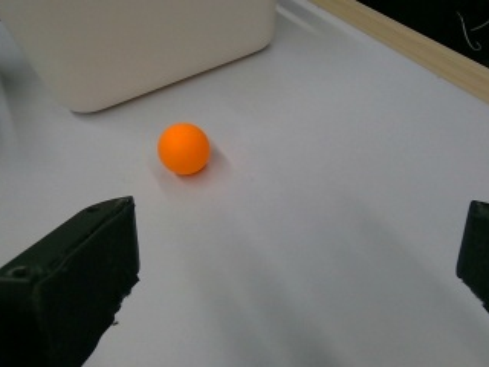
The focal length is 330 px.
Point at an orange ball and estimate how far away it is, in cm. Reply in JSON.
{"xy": [184, 144], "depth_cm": 24.7}
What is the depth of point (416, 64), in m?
0.368
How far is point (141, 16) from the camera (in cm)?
27.6
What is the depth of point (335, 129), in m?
0.304
